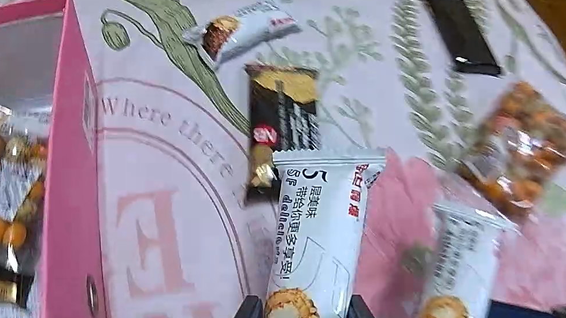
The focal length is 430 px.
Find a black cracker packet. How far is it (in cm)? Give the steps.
Location: (281, 94)
Edges: (250, 133), (319, 133)
Apparent size = 319 - 250 = 69 px
Actual size ≈ 5.1 cm
Distance from the camera = focal length * actual size / apparent size = 430 * 5.1 / 69 = 31.8 cm
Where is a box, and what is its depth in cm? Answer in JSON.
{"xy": [21, 55], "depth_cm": 24.3}
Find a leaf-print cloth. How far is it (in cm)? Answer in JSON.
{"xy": [185, 248], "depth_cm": 27.8}
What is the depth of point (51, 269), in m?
0.153
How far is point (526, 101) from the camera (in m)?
0.356
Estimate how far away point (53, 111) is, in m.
0.178
